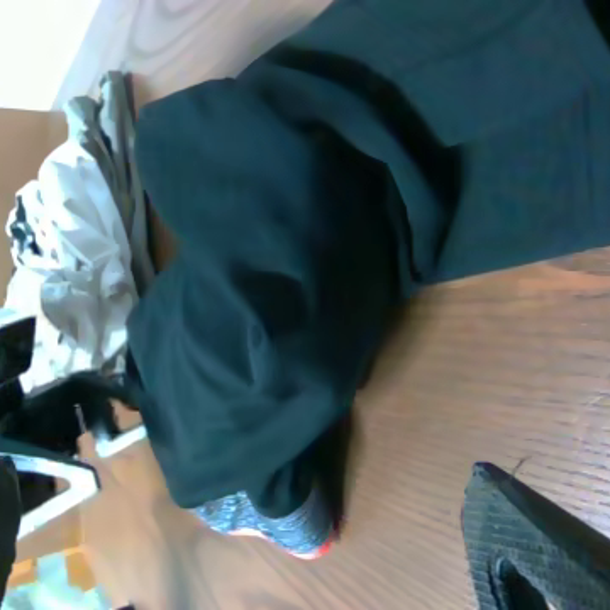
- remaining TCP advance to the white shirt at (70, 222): 0.40 meters
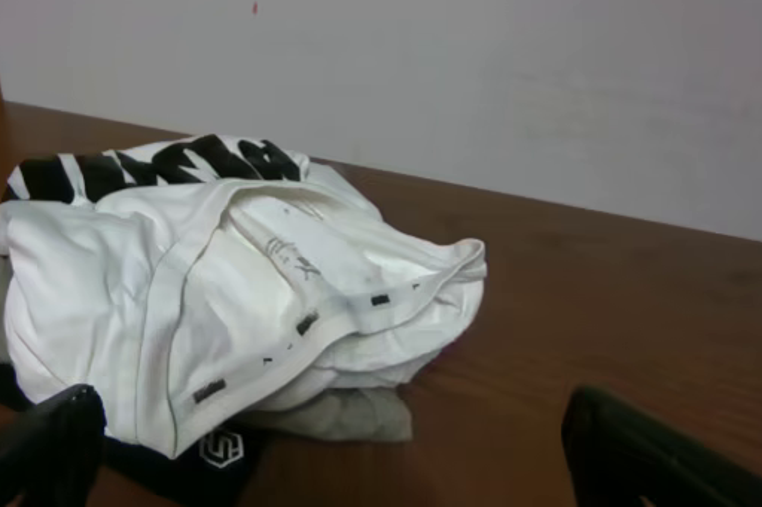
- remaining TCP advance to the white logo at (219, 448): 0.10 meters
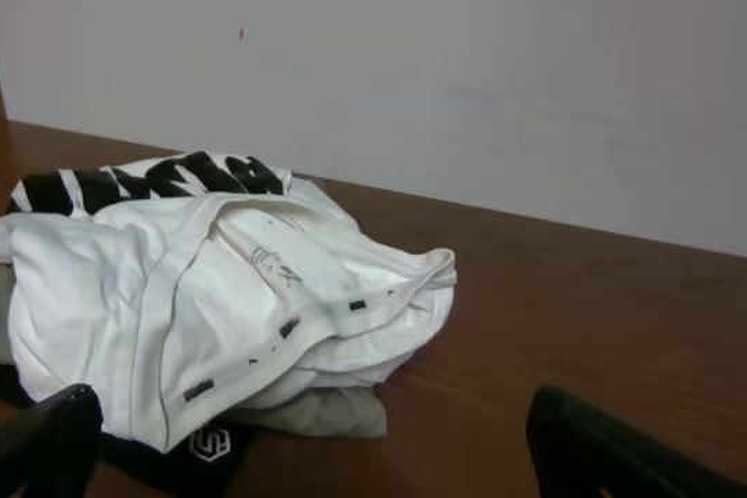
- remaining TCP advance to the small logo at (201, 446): 0.10 meters
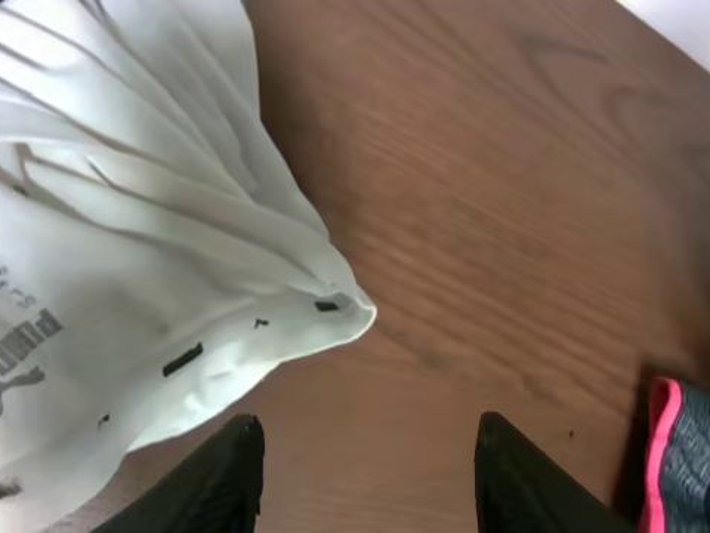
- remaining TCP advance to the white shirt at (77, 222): 0.04 meters
